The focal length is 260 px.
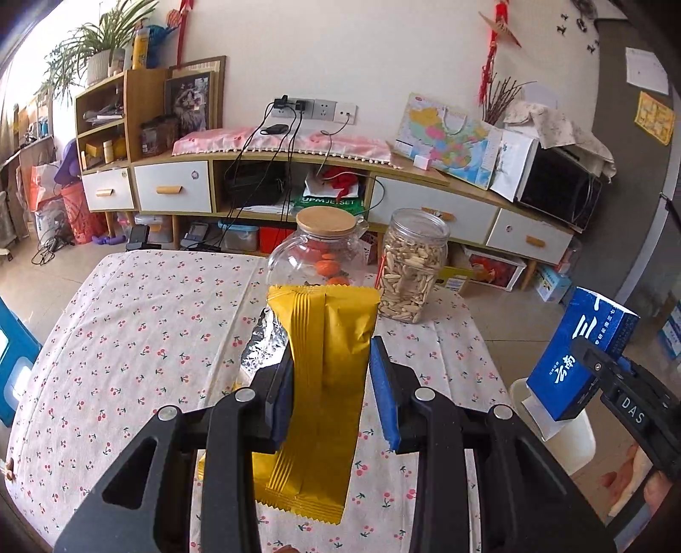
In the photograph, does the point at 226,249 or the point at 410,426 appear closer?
the point at 410,426

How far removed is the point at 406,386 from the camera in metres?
0.08

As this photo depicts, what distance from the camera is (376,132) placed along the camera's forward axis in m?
0.93

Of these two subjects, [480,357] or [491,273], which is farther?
[491,273]

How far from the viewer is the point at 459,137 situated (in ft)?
2.76

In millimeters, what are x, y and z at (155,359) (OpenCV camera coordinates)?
(-237, 102, 276)

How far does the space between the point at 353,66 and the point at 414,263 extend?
3.024ft

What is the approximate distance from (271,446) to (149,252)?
542 millimetres

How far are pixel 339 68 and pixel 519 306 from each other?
1.27m

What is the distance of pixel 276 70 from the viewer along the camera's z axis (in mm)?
776

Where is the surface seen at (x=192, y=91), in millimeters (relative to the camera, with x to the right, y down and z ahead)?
(-616, -819, 780)

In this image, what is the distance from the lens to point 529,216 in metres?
0.80

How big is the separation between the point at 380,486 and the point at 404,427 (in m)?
0.22

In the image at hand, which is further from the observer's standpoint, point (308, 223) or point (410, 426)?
point (308, 223)

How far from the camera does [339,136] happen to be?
0.84 meters

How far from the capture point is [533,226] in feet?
2.69

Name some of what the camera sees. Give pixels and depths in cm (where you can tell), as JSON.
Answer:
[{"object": "long sideboard", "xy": [383, 191], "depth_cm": 81.0}, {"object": "yellow snack wrapper", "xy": [324, 374], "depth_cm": 10.6}, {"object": "microwave", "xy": [558, 187]}, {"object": "white bin", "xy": [570, 443]}, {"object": "blue stool", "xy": [13, 362]}, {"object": "cherry-print tablecloth", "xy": [141, 340], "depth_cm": 29.2}]

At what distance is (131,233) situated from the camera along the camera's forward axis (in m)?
0.85
